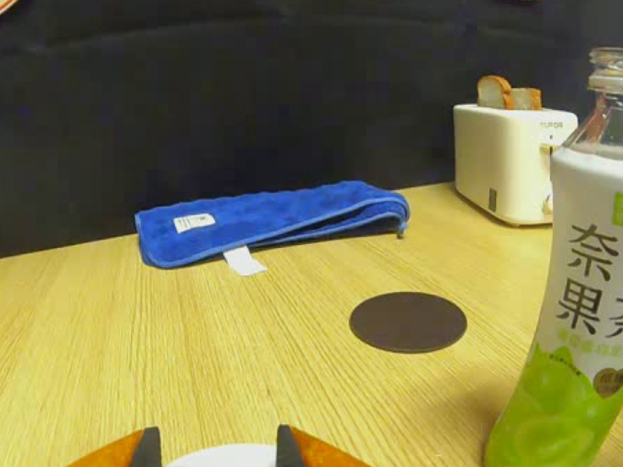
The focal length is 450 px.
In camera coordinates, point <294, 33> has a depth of 54.6 cm.
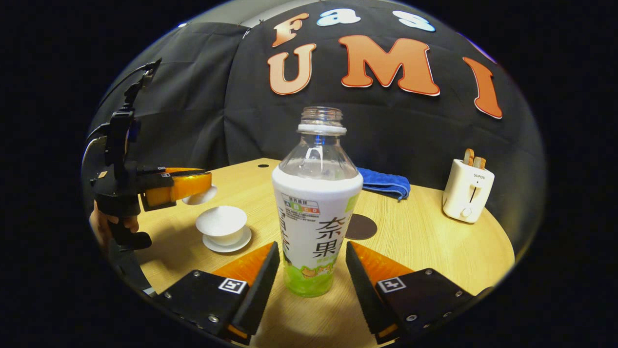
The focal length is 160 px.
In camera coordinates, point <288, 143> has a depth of 67.5 cm.
